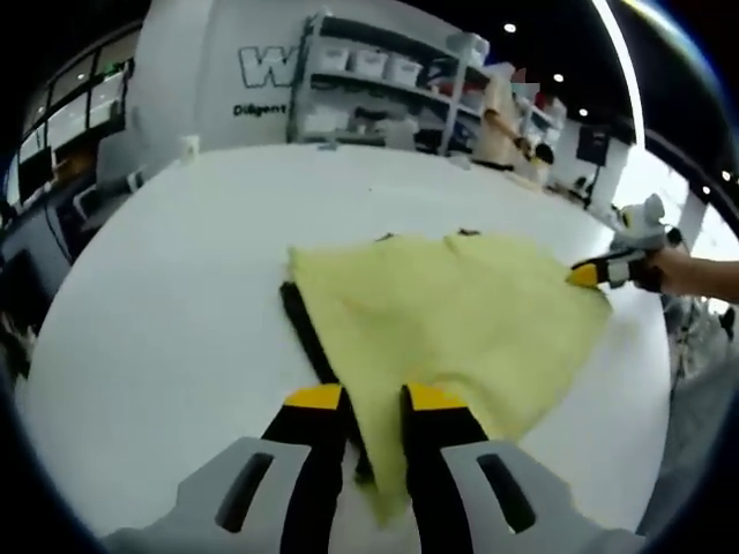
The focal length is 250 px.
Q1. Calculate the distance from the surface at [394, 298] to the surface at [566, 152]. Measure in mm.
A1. 5479 millimetres.

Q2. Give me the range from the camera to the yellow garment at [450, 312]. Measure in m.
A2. 0.184 metres.

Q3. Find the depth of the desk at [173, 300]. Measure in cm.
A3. 15.1 centimetres.

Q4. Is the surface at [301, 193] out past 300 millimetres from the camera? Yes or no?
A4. Yes.

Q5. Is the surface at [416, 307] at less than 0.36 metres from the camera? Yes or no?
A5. Yes.

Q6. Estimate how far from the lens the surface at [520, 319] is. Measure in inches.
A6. 7.5 inches.

